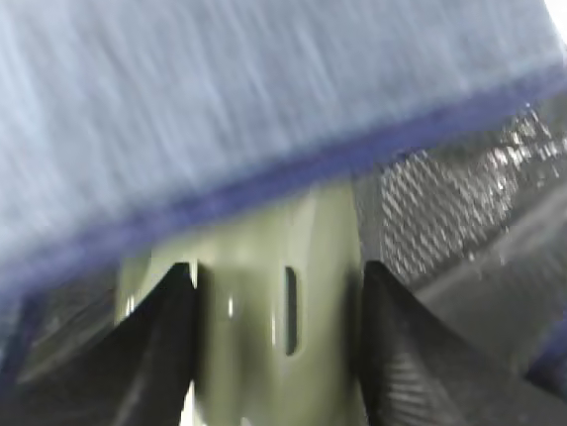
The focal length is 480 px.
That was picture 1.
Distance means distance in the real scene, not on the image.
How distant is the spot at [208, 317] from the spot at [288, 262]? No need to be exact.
1 in.
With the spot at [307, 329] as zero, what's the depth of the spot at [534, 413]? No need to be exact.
-1 in.
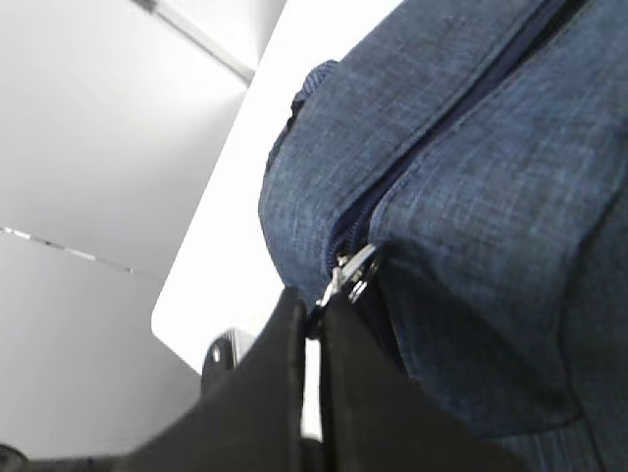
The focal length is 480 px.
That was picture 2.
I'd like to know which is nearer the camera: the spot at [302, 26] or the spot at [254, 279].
The spot at [254, 279].
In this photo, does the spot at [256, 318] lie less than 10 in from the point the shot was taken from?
No.
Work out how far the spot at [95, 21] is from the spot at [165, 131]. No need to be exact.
7 in.
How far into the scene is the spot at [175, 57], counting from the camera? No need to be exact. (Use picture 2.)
27 in.
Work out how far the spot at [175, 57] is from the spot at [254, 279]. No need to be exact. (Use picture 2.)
14 in.
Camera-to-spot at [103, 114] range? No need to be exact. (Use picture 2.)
26 in.
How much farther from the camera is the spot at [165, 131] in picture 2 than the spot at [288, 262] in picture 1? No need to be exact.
25 in.
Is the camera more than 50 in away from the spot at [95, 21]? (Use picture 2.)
No.
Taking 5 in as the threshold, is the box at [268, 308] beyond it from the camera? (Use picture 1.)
No.
